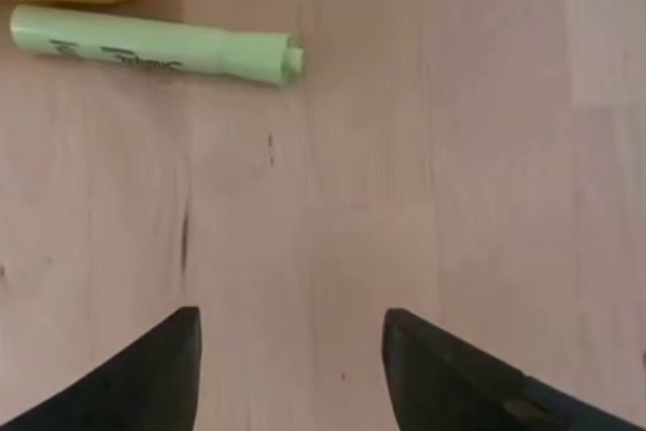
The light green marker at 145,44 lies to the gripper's left.
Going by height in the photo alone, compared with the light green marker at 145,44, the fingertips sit lower.
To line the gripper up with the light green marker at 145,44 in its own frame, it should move 5.1 cm to the left and 6.5 cm up.
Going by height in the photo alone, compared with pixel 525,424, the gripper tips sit higher.
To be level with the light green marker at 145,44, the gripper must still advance 11.7 cm.
